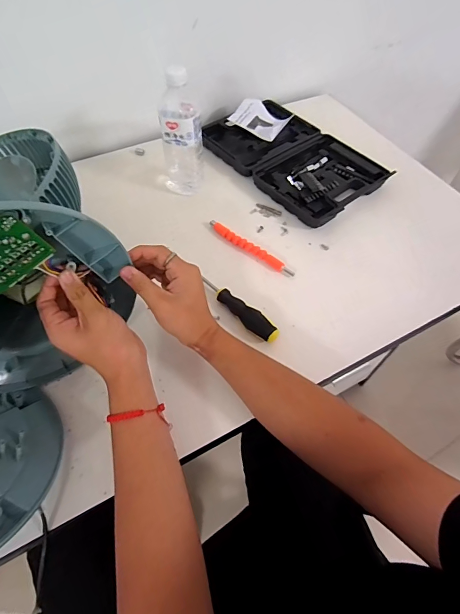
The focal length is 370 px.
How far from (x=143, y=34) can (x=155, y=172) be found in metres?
0.311

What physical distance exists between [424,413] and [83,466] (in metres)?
1.150

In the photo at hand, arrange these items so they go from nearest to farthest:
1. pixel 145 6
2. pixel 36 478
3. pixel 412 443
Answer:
pixel 36 478 → pixel 145 6 → pixel 412 443

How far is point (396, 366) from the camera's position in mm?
1283

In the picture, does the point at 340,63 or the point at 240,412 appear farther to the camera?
the point at 340,63

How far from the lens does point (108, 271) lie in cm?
44.5

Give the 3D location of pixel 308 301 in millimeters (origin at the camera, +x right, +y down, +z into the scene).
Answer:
(116, -9, 555)

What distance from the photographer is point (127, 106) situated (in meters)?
0.719

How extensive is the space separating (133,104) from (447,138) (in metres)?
1.169

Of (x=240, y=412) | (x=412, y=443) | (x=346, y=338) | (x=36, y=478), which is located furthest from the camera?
(x=412, y=443)

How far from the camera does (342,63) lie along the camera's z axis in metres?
0.906

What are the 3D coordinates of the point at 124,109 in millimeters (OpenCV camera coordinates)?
(-214, -399, 718)

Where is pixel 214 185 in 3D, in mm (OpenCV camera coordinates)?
(-30, -231, 687)

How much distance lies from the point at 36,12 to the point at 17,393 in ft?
2.317

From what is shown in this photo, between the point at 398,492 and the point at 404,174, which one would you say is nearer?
the point at 398,492

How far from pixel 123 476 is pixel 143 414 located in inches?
2.31

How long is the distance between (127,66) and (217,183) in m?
0.323

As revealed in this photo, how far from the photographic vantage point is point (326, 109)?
0.841 m

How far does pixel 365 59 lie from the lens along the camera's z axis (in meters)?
0.903

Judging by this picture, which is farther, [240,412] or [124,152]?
[124,152]

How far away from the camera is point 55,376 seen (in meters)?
0.483

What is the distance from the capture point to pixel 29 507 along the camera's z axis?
36.4 centimetres

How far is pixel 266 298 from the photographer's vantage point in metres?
0.562
